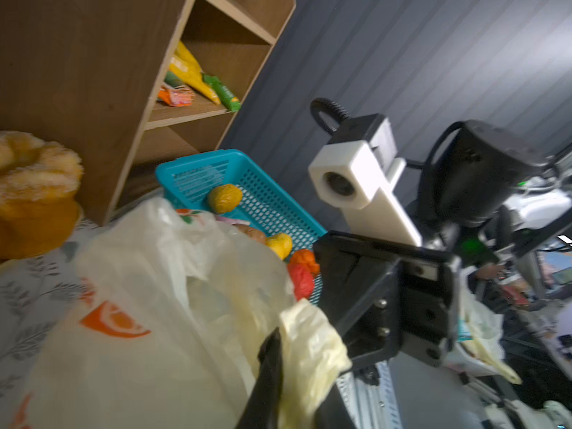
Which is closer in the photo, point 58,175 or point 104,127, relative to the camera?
point 58,175

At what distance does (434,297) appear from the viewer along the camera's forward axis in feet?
0.474

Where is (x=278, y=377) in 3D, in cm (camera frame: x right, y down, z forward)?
(-0.2, 4.6, 7.3)

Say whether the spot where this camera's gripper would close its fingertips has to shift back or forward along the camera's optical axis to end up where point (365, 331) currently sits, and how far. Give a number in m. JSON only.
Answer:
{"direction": "forward", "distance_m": 0.070}

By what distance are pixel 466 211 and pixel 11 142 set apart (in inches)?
18.37

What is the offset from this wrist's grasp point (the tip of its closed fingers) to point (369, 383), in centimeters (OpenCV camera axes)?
(16.6, 26.7, 38.6)

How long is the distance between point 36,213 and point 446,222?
396 millimetres

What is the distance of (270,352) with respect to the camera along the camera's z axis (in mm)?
84

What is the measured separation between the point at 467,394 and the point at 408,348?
2.687 ft

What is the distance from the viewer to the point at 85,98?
285 millimetres

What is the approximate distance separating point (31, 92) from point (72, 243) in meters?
0.176

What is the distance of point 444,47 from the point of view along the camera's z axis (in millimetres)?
541

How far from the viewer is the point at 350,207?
0.140 metres

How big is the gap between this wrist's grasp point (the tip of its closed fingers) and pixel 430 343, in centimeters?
10.8

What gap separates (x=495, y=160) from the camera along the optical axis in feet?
0.524

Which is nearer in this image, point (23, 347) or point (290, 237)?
point (23, 347)

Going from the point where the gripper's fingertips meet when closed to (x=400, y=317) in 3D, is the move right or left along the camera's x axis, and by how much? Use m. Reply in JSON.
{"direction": "right", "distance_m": 0.076}

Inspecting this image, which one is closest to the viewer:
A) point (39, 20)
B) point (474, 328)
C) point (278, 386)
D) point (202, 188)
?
point (278, 386)

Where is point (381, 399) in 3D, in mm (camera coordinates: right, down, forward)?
(191, 345, 475)

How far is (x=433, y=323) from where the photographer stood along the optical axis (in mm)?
150

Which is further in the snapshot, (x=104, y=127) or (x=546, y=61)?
(x=546, y=61)

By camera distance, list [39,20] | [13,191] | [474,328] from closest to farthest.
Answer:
[13,191], [39,20], [474,328]

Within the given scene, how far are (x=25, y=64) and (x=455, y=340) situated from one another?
0.488 metres

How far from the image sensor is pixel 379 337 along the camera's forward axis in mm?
158

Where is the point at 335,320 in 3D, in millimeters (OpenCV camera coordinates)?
(28, 56, 135)

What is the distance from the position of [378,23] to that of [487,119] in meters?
0.357

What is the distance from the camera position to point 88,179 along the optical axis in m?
0.330
